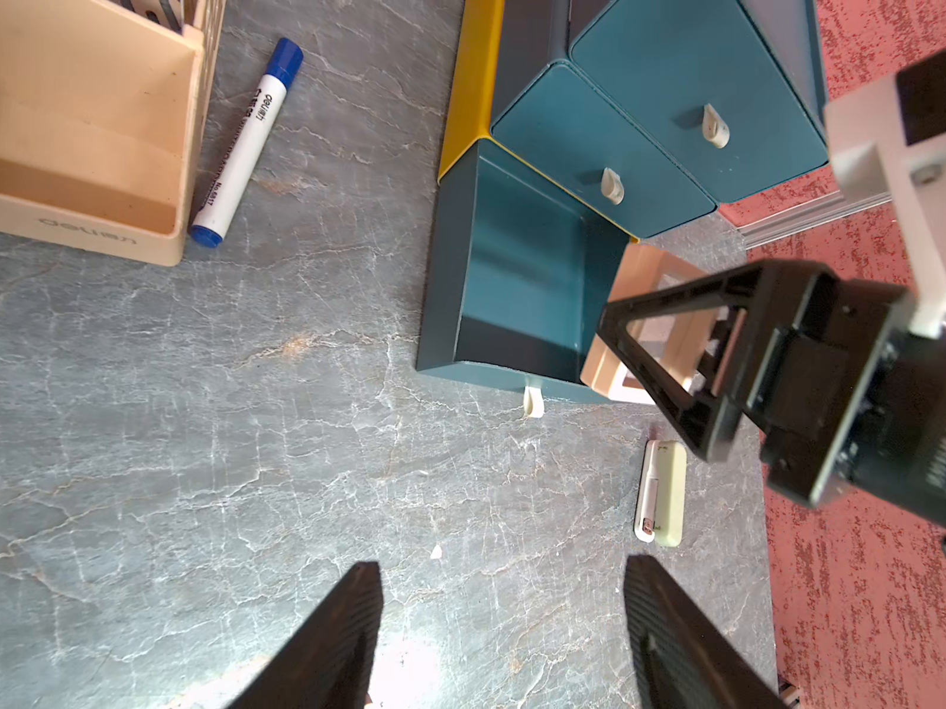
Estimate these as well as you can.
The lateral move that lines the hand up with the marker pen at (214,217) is 16.4 cm to the left.
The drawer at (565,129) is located 26.6 cm from the end effector's fingertips.
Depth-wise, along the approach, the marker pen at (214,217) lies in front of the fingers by 17.2 cm.
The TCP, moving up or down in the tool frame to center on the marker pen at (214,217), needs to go 5.0 cm up.
